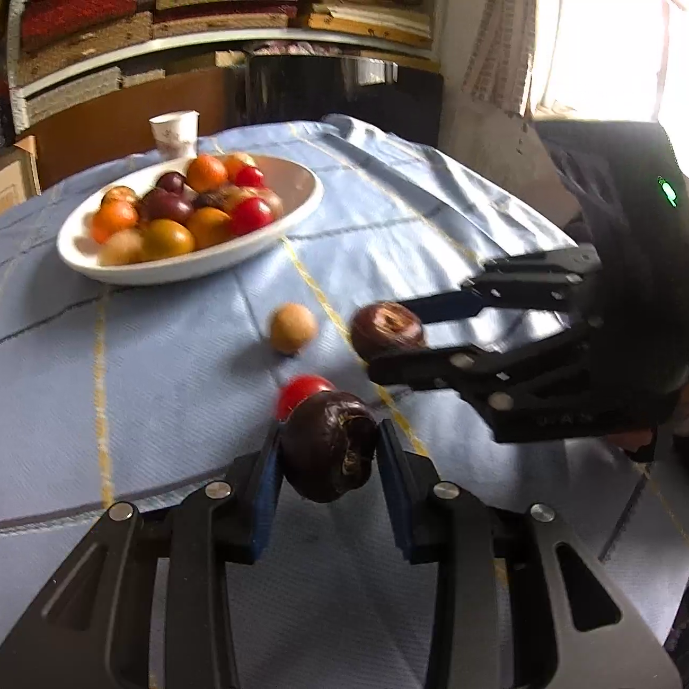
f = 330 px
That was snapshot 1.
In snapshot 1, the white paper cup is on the left.
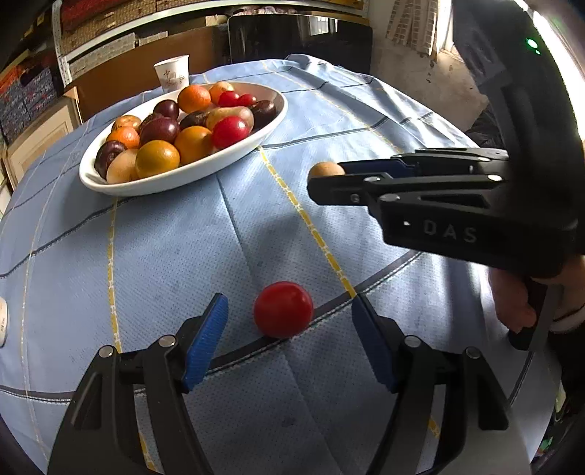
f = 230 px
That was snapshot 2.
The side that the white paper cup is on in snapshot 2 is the left.
